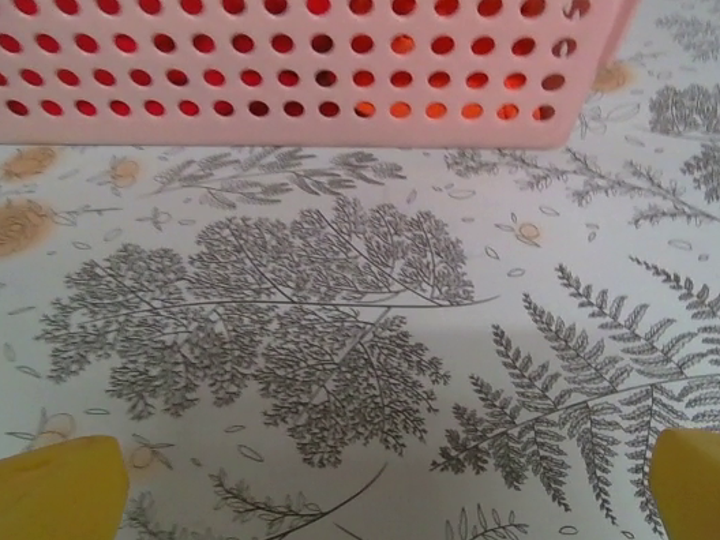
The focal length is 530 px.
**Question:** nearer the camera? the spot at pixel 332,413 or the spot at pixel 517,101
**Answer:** the spot at pixel 332,413

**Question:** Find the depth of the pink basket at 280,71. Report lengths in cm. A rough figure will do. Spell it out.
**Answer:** twenty-one centimetres

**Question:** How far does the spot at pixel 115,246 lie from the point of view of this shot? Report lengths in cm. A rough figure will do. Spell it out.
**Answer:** twenty-one centimetres

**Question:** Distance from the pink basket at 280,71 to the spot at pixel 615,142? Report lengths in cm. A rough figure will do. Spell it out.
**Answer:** fifteen centimetres

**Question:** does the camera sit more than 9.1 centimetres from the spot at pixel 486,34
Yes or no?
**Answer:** yes

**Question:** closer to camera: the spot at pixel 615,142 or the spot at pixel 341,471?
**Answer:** the spot at pixel 341,471

